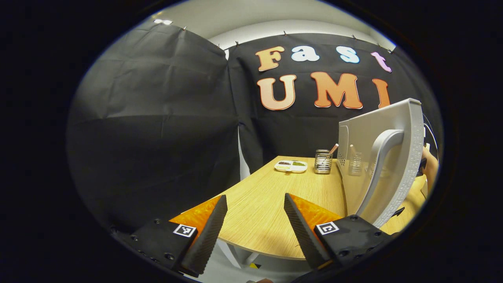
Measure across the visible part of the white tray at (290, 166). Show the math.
Actual size ≈ 17.2 cm
Edges: (274, 164), (307, 167)
Size in the image = √((307 - 274)² + (167 - 164)²) = 33 px
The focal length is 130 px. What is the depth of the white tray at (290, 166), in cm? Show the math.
Depth = focal length · actual size / size in the image = 130 · 17.2 / 33 = 67.8 cm
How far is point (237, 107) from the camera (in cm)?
106.1
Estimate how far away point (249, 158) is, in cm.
114.2
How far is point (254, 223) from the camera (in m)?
0.23
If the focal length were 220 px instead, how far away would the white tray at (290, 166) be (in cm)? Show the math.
Depth = focal length · actual size / size in the image = 220 · 17.2 / 33 = 114.7 cm
